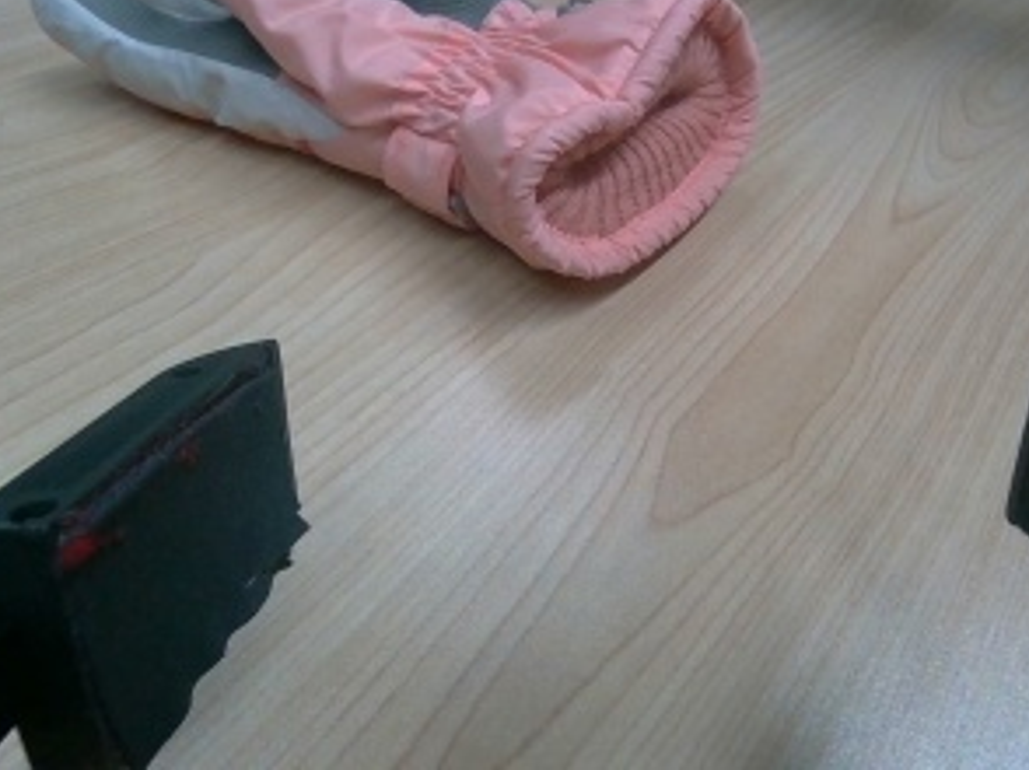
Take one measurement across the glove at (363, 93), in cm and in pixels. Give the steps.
True span ≈ 20.1 cm
Opposite edges: (81, 57), (748, 143)
Apparent span = √((748 − 81)² + (143 − 57)²) = 673 px
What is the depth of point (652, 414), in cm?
16.0
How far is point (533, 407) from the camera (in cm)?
15.9
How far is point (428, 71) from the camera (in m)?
0.189
